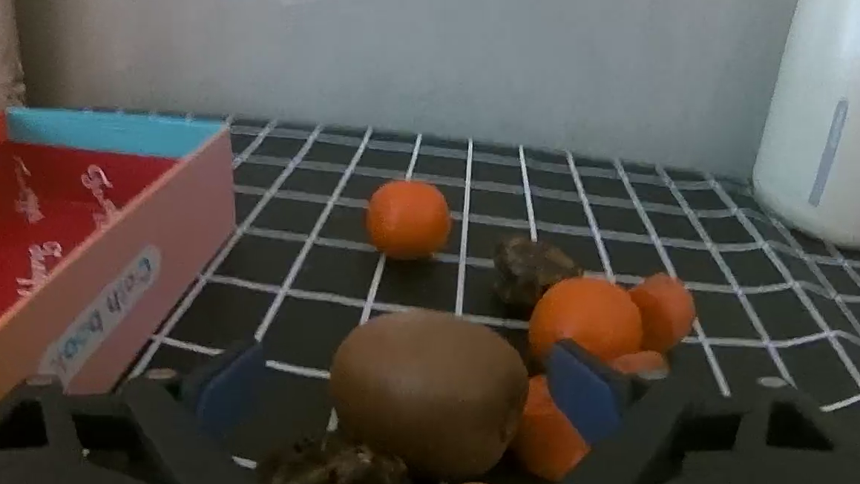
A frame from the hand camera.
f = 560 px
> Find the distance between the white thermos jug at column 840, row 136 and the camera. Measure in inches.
11.3 inches.
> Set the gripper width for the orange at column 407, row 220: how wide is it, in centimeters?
4.0 centimeters.
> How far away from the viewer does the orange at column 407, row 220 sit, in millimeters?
252 millimeters.
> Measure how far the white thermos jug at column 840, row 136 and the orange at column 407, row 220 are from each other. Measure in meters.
0.298 meters.
